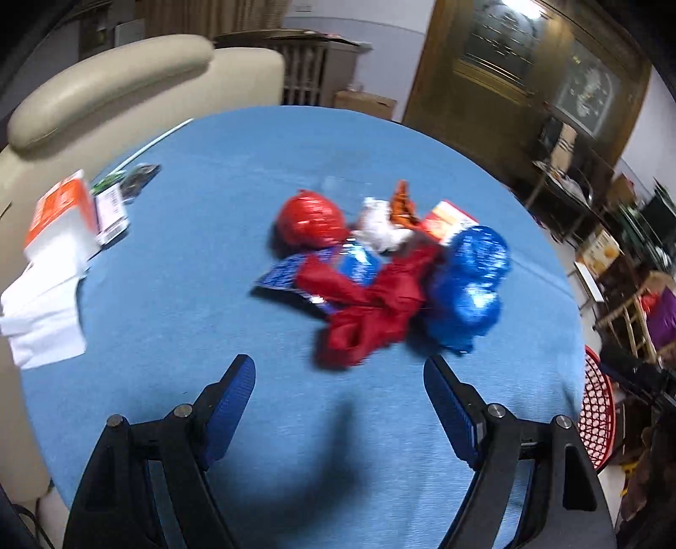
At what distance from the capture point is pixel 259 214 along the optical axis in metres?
0.263

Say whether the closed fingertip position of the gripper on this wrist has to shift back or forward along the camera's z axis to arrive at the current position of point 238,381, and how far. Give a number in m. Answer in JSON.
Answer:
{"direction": "back", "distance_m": 0.038}

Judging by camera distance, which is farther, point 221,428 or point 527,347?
point 527,347

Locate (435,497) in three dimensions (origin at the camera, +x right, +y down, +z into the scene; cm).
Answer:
(6.9, 14.4, 12.7)

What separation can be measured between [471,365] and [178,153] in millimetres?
512

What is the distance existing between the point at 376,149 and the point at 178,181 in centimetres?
33.7

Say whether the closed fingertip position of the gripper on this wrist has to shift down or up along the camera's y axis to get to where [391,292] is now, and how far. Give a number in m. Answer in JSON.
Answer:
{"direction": "up", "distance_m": 0.033}

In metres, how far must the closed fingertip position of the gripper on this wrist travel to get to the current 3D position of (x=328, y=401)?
0.053

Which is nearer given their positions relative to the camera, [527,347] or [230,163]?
[527,347]

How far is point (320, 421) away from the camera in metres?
0.154

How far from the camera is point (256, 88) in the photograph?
600 millimetres

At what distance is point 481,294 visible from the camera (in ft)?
0.531

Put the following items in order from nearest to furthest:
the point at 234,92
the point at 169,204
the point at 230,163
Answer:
the point at 169,204
the point at 230,163
the point at 234,92

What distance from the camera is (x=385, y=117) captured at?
180.4cm

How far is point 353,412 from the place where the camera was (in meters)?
0.161

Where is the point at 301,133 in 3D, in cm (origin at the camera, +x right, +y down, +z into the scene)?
(-6.6, -29.6, 42.3)

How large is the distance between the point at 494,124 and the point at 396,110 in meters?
0.965

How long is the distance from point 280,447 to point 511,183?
292.3 cm

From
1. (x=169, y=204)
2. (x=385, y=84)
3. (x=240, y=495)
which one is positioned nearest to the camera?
(x=240, y=495)

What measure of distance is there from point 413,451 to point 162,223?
323mm

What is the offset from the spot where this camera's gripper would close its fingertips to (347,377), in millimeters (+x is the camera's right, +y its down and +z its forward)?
(8, 27, 45)

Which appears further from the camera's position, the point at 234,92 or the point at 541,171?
the point at 541,171

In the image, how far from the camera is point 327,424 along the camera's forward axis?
6.06 inches

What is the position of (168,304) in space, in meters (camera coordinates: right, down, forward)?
(-0.141, 0.012, 0.184)

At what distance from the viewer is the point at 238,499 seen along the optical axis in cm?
11.3

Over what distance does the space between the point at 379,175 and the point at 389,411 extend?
1.043 feet

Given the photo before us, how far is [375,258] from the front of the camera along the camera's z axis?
0.690 ft
